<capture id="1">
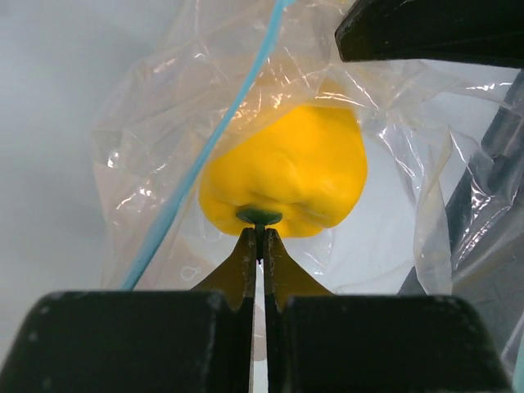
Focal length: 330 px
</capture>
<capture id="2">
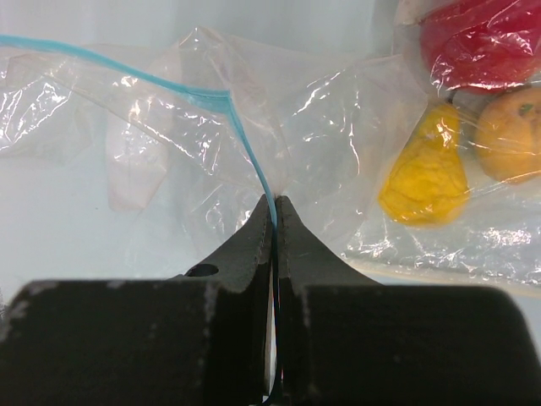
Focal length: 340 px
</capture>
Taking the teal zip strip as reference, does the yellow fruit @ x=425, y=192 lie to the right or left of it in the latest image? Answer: right
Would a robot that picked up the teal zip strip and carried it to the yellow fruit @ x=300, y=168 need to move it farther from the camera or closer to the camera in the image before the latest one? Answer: closer
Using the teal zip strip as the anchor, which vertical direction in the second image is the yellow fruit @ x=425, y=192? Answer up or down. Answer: down
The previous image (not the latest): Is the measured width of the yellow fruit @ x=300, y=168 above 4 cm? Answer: yes
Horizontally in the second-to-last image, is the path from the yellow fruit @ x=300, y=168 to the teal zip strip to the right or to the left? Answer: left
